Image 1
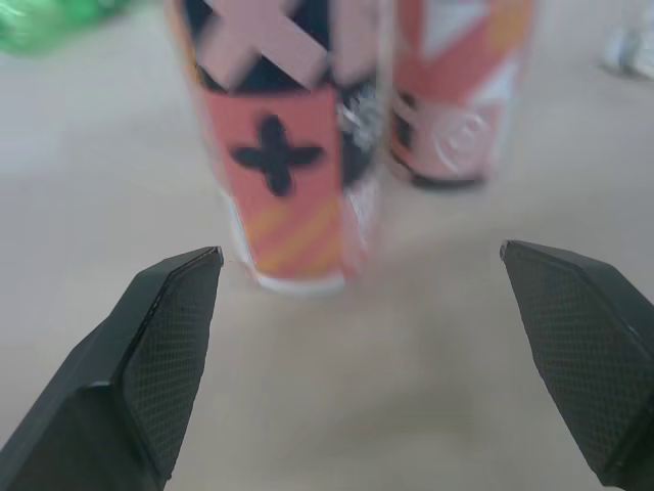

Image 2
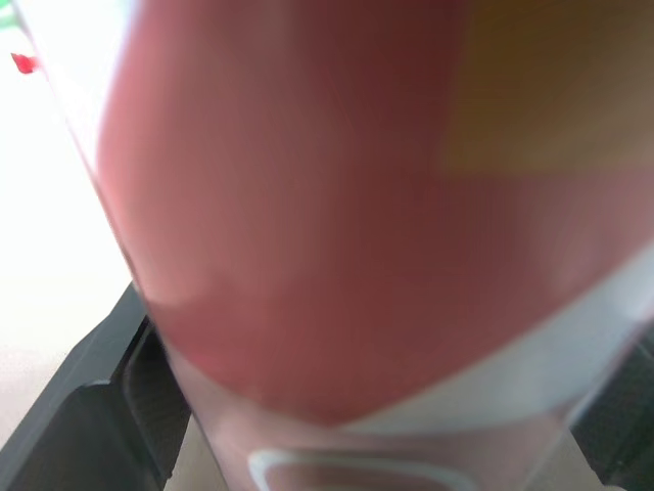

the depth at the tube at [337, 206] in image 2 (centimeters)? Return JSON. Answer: {"estimate_cm": 4.9}
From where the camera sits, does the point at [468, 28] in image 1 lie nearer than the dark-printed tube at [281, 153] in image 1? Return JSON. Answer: {"estimate": false}
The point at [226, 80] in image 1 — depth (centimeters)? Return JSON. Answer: {"estimate_cm": 11.1}
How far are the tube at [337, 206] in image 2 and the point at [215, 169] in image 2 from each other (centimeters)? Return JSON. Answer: {"estimate_cm": 1.6}
